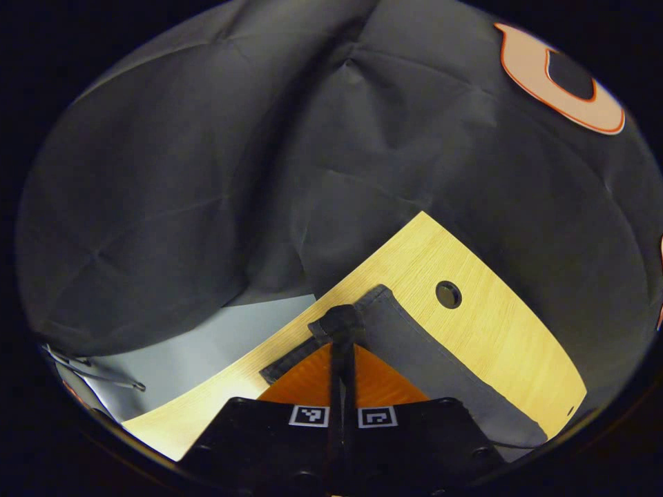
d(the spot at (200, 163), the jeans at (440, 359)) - 56.1 cm
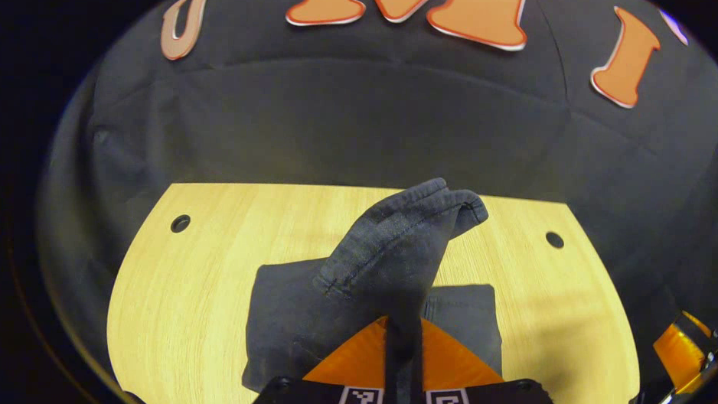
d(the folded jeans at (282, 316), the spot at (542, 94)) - 59.9 cm
